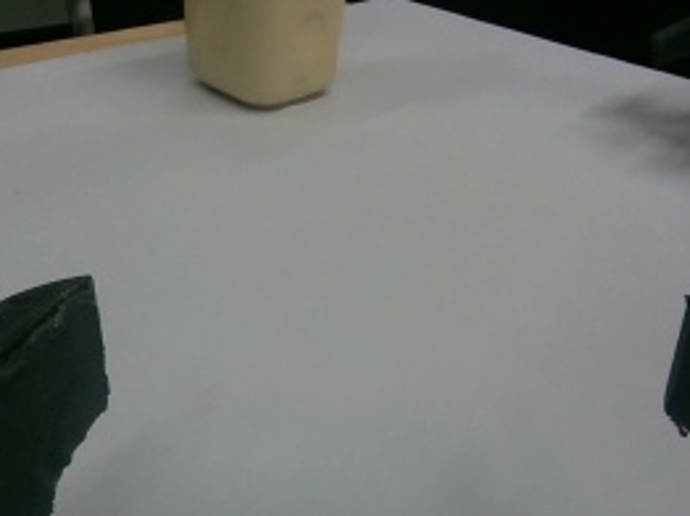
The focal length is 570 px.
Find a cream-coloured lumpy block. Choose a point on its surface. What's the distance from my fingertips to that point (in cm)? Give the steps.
Where the fingertips would meet: pixel (380, 317), depth ≈ 11.4 cm
Cream-coloured lumpy block: pixel (264, 9), depth ≈ 33.0 cm
Forward = object depth - fingertip depth = 33.0 - 11.4 = 21.6 cm
Right of the fingertips ≈ -4.9 cm
Down from the fingertips ≈ -16.4 cm
Straight-line distance = √(forward² + right² + down²) = √(21.6² + (-4.9)² + (-16.4)²) = 27.6 cm
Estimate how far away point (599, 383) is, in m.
0.211
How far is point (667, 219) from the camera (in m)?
0.315
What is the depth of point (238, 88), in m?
0.365
